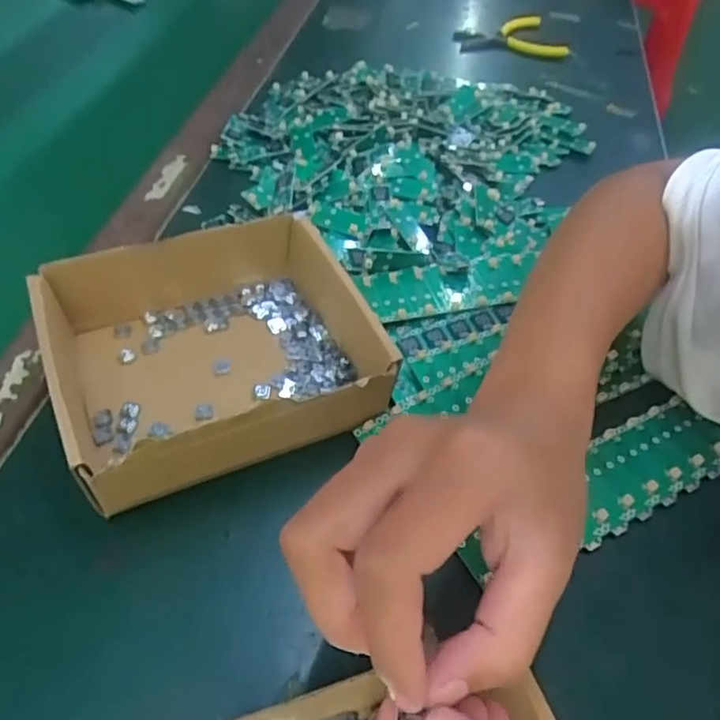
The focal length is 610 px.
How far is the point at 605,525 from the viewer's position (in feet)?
1.065

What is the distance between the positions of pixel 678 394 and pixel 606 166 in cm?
29.2

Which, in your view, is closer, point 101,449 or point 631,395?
point 101,449

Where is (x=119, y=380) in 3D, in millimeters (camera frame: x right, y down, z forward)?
(-141, 12, 360)

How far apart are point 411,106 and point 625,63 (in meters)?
0.303

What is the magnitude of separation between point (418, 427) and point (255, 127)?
1.405 ft

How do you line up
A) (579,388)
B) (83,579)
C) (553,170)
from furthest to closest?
(553,170) > (83,579) > (579,388)

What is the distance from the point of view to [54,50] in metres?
0.760

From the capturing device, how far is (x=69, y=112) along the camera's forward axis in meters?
0.830

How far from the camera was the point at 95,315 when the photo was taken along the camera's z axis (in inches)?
14.88

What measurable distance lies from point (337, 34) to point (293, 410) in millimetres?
567

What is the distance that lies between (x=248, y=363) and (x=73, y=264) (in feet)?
0.372

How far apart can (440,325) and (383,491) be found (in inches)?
9.32

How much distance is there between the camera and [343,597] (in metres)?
0.171

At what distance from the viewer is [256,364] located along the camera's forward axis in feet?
1.227

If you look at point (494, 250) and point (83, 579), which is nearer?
point (83, 579)

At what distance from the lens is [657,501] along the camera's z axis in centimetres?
33.6

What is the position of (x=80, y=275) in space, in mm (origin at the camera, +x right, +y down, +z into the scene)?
(-162, -49, 357)

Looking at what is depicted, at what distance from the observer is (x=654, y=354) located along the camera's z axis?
38.2 centimetres

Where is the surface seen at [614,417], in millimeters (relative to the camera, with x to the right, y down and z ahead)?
(156, 35, 376)

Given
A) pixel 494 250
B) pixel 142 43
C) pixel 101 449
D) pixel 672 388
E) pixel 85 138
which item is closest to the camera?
pixel 101 449

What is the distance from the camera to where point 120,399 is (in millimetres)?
352

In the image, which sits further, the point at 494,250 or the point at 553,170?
the point at 553,170
